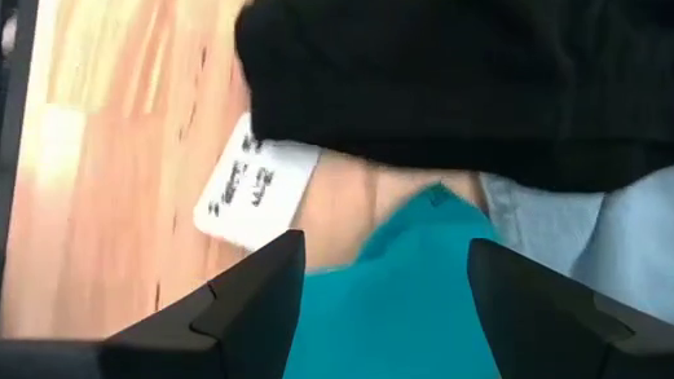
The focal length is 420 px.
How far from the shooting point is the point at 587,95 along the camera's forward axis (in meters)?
0.134

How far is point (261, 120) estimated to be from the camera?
15.2 centimetres

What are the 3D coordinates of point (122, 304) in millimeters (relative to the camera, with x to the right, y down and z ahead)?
(-81, 44, 160)

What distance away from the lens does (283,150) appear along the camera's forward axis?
0.547 feet

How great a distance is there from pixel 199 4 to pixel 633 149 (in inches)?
6.92

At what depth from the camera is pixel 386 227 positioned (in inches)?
6.28

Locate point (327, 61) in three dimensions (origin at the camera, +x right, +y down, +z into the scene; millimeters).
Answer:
(-3, -42, 139)

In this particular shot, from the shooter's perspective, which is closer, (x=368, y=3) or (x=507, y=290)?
(x=507, y=290)

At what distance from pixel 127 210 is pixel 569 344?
153 mm

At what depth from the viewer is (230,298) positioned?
71 millimetres

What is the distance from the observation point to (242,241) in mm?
162

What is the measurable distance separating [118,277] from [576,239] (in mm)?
178

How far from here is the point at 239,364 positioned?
6.5cm

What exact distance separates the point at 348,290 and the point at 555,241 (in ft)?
0.280

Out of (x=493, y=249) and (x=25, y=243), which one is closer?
(x=493, y=249)

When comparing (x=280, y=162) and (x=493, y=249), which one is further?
(x=280, y=162)

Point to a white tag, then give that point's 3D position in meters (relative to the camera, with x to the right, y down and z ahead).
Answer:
(258, 185), at (-0.031, -0.001, 0.164)

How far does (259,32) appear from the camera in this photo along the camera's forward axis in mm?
147
